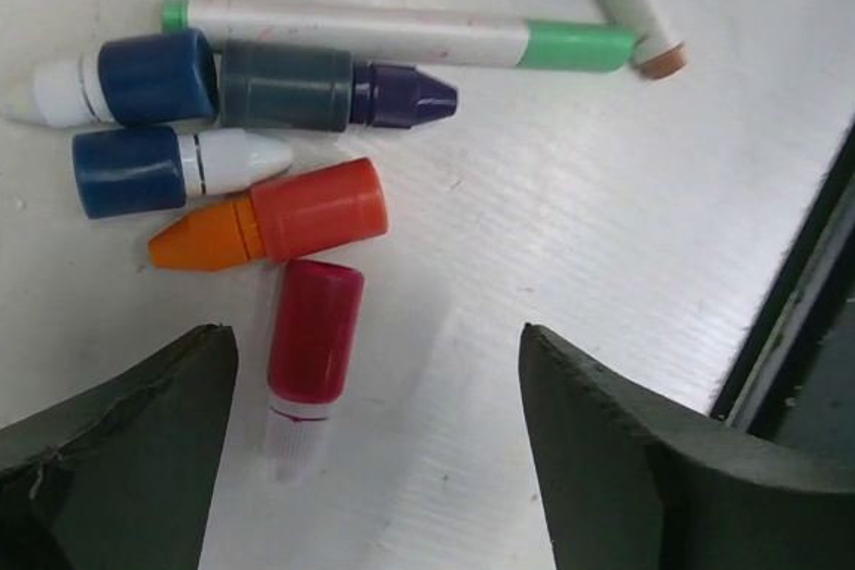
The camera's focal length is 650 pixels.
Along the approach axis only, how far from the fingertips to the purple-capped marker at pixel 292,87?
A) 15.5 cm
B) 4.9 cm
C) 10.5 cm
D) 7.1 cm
B
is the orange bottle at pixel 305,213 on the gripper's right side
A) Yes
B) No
B
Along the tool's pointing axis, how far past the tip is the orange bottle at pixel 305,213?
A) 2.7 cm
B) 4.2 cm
A
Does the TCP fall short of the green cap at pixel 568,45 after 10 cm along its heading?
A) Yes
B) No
B
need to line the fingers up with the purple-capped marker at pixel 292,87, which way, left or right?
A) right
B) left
B
